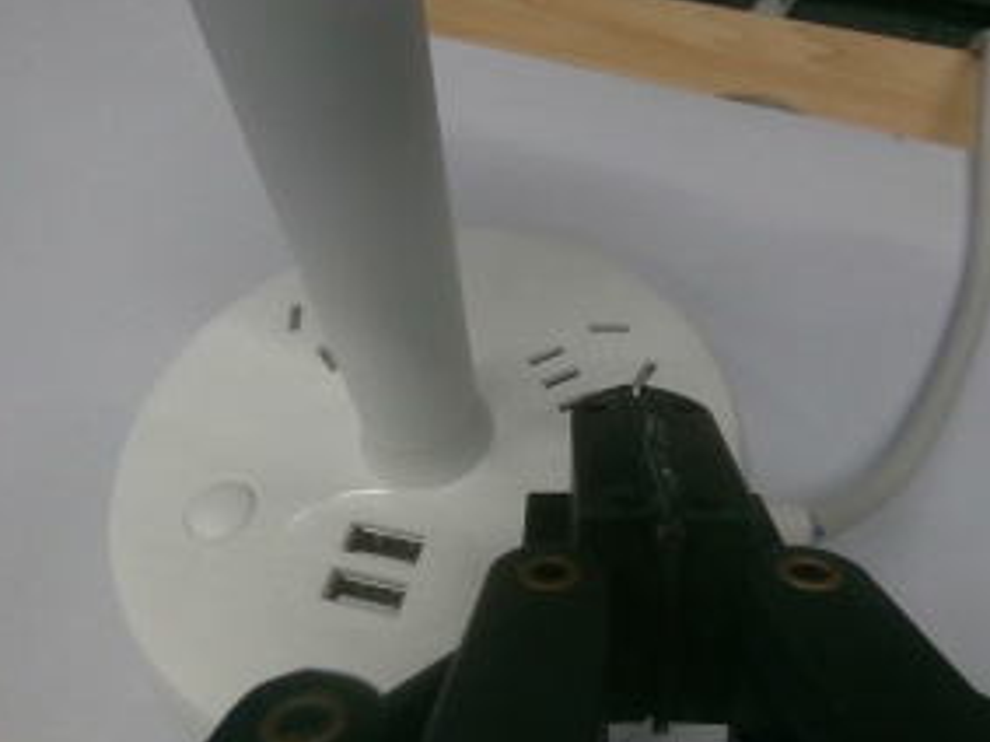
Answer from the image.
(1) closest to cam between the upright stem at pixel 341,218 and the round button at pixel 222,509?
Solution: The upright stem
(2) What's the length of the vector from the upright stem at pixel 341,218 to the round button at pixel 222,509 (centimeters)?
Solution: 6.7 centimeters
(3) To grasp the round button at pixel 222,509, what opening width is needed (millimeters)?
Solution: 12 millimeters
